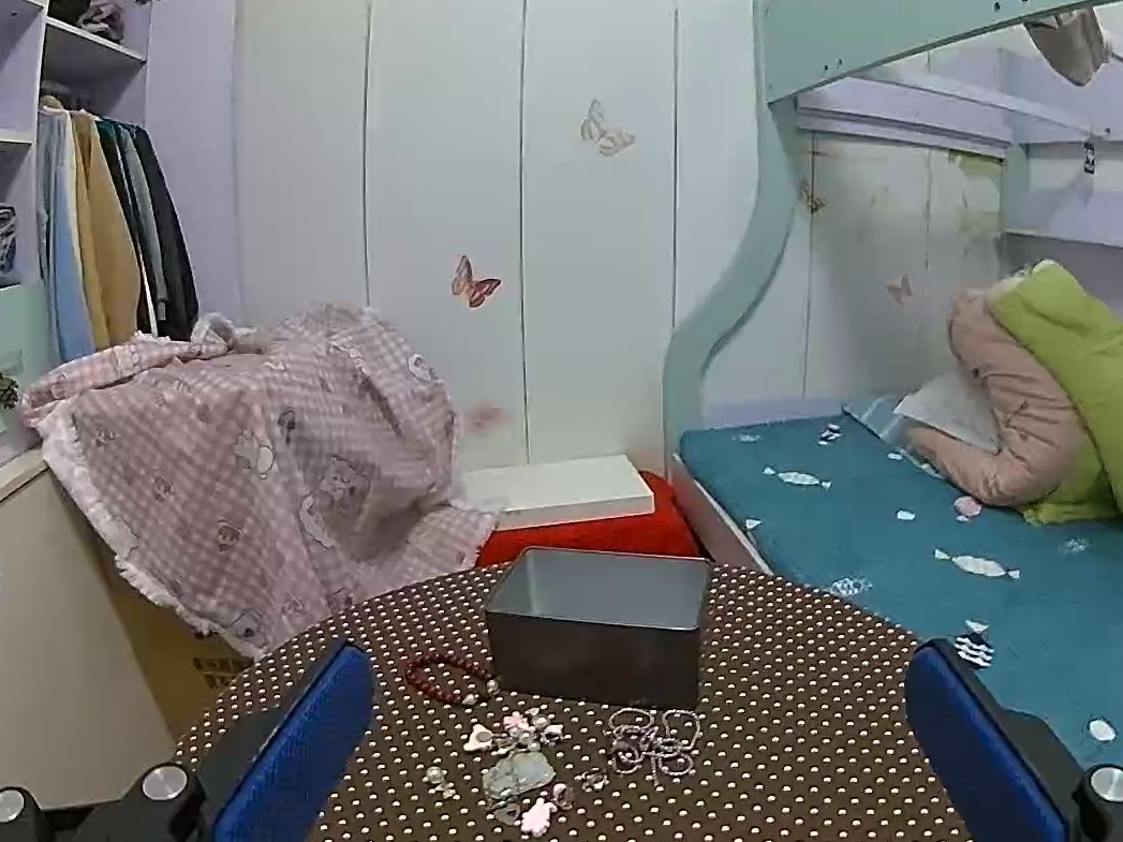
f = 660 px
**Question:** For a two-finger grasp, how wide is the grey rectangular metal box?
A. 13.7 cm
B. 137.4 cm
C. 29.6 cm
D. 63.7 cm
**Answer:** A

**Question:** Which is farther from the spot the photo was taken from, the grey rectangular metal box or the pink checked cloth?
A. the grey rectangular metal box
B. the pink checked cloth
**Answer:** B

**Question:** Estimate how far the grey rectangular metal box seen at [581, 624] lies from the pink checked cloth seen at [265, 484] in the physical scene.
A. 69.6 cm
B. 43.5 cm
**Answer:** A

